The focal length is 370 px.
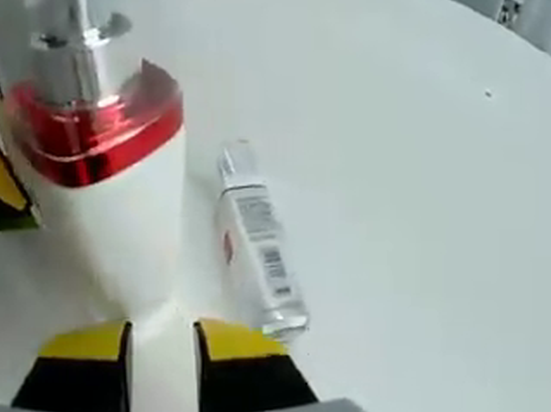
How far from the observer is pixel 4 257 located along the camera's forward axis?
0.164 meters

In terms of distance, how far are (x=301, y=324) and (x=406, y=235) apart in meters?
0.114

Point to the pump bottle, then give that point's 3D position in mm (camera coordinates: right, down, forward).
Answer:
(101, 164), at (-36, -8, 69)

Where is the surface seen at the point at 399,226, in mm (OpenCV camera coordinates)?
(85, 15, 238)

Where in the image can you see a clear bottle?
(263, 242)

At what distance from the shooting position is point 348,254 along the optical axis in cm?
21.7

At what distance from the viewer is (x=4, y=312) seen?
14.5cm

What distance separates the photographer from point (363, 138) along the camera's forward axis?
0.294 meters

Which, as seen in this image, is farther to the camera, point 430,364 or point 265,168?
point 265,168

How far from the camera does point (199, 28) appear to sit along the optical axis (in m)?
0.391

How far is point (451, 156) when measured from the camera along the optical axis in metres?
0.303

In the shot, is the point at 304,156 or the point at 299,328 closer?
the point at 299,328

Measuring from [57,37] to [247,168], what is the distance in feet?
0.520

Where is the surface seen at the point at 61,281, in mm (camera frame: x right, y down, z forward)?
(-110, 44, 166)

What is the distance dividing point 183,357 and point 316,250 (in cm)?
9.7

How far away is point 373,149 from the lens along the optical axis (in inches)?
11.32

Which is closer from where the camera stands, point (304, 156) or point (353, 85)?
point (304, 156)

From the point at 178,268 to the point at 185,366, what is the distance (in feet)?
0.181

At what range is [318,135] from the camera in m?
0.286
